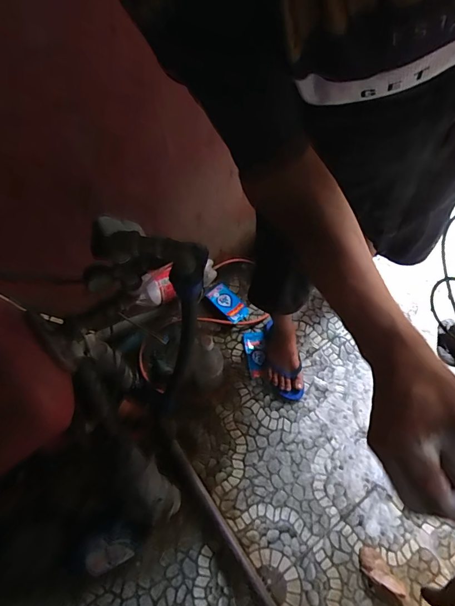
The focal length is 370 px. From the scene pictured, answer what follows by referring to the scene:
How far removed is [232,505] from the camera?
1010mm

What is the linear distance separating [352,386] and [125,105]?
980 millimetres

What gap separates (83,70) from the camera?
1.806 ft

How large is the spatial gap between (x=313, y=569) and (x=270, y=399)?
0.44 meters

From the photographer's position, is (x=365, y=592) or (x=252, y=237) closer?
(x=365, y=592)

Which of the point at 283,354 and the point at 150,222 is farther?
the point at 283,354

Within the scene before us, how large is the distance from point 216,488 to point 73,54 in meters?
1.02

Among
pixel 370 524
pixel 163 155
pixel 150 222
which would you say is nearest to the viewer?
pixel 163 155

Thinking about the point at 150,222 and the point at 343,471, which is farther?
the point at 343,471

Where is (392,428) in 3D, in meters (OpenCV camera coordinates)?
(0.125, 0.095, 0.280)

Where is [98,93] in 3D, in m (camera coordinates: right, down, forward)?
(-0.204, -0.331, 0.587)

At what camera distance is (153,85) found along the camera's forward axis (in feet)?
2.15

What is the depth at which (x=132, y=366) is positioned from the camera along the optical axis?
45.52 inches

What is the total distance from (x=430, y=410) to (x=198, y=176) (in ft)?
2.51

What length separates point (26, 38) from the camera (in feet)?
1.52

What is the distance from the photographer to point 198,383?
114.5cm

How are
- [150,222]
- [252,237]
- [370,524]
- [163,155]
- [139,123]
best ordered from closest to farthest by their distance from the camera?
1. [139,123]
2. [163,155]
3. [150,222]
4. [370,524]
5. [252,237]

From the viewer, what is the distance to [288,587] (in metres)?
0.93

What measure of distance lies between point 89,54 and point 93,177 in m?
0.23

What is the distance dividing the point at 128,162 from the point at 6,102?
218mm

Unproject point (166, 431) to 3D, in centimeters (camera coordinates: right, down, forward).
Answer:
(-17.6, 36.8, 106.2)

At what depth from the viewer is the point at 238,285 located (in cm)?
130.6

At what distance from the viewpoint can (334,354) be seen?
47.76 inches
